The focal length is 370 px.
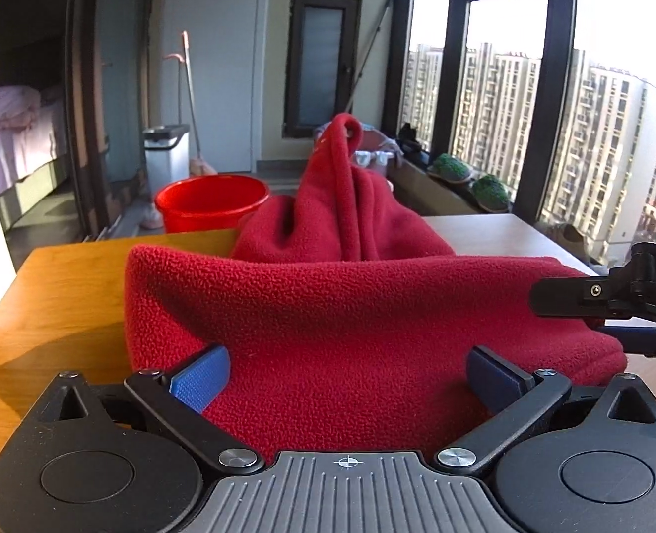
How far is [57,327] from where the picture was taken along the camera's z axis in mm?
221

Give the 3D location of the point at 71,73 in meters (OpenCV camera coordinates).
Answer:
(-0.969, -0.709, 0.995)

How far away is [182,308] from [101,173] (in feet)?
4.884

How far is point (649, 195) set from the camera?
30.86 inches

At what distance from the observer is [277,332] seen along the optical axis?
0.144m

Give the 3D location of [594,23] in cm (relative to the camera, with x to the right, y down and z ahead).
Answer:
(85.0, -78.7, 76.5)

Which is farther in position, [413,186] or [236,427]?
[413,186]

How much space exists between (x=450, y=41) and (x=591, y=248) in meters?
1.222

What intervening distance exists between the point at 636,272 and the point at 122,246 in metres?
0.394

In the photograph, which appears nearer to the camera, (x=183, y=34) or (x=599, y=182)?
(x=599, y=182)

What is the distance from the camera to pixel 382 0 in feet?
6.355

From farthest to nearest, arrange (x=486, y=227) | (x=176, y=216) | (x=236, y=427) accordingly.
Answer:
(x=176, y=216), (x=486, y=227), (x=236, y=427)

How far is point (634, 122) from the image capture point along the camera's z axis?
759mm

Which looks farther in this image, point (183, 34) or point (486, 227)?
point (183, 34)

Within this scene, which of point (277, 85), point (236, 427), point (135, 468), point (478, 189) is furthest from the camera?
point (277, 85)

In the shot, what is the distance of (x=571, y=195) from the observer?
41.11 inches

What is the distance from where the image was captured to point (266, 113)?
2221 millimetres

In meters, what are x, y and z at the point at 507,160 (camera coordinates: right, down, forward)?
(0.726, -0.431, 1.340)

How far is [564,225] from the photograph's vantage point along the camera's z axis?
3.269 ft

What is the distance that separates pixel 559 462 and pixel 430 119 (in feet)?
6.984

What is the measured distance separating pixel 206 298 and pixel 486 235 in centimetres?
35.1

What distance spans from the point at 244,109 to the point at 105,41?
3.244 feet

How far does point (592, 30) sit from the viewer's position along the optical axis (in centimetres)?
78.3
